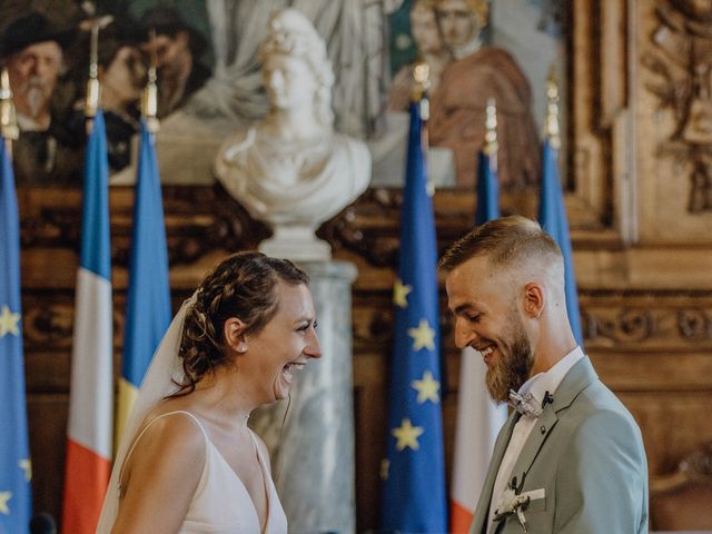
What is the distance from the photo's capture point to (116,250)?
6.81m

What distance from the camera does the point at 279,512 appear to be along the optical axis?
10.0ft

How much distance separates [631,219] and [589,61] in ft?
3.27

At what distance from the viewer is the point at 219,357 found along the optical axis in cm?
301

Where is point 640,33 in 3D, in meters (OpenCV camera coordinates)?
(1.71, -1.40, 7.18)

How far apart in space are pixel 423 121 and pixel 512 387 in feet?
12.4

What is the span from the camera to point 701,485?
682cm

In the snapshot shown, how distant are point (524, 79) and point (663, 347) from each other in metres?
1.80

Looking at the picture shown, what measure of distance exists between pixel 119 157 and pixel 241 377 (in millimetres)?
4259

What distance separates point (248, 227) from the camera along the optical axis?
6840 millimetres

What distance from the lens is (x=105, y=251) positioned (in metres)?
6.20

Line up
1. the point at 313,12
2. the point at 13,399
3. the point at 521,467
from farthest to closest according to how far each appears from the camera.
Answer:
1. the point at 313,12
2. the point at 13,399
3. the point at 521,467

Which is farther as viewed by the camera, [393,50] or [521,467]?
[393,50]

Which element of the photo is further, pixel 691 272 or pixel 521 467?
pixel 691 272

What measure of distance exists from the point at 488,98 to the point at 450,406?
1.87m

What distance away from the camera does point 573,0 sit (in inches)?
284

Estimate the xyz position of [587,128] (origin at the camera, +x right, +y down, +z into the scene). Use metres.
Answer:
(1.39, -0.83, 7.18)

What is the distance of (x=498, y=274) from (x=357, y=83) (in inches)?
177

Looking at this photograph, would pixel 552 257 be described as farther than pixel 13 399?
No

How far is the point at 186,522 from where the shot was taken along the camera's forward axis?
279cm

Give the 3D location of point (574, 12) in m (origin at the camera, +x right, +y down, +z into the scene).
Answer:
(1.32, -1.53, 7.21)

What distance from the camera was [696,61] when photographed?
7.17 meters

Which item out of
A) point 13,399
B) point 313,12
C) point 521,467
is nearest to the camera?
point 521,467
